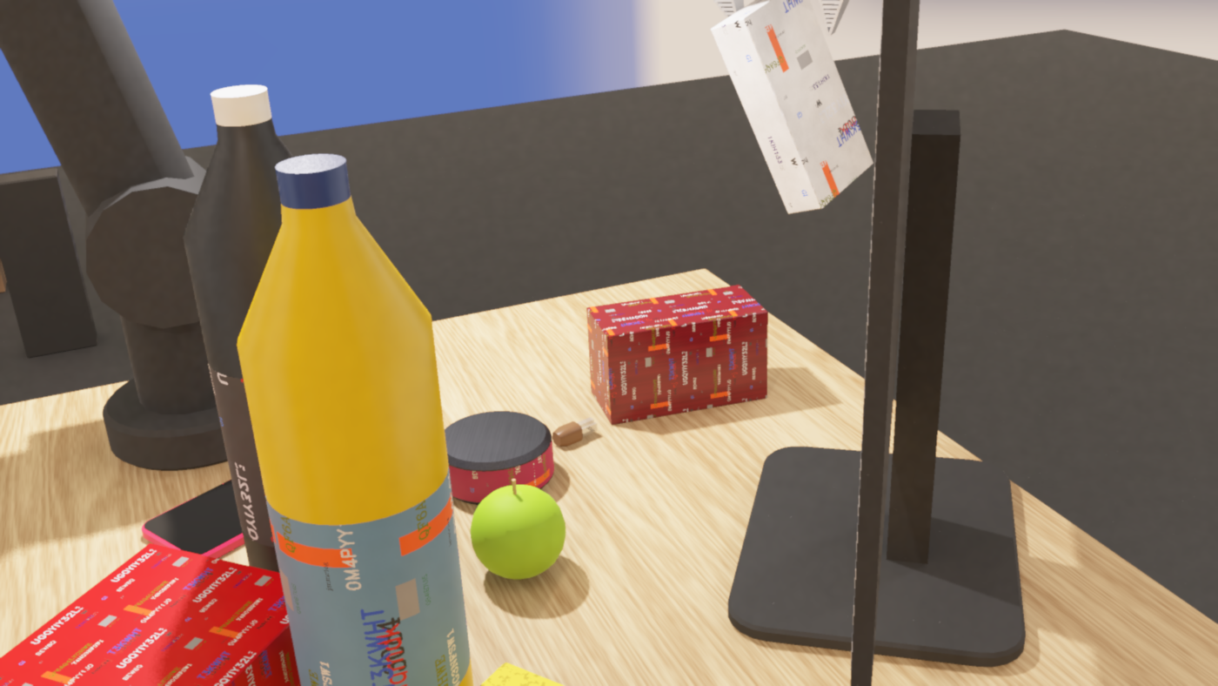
### Seen from the camera, which is farther off, the plug seen at (x=573, y=432) or the bottle seen at (x=352, y=447)?
The plug.

### Which is further off, the monitor seen at (x=817, y=488) or the box seen at (x=793, y=100)?
The box.

### Range to the spot at pixel (x=364, y=655) (inches)? A rough figure will do.
23 inches.

### If you measured from the camera, would the spot at pixel (x=772, y=138) or the spot at pixel (x=146, y=315) be closer?
The spot at pixel (x=146, y=315).

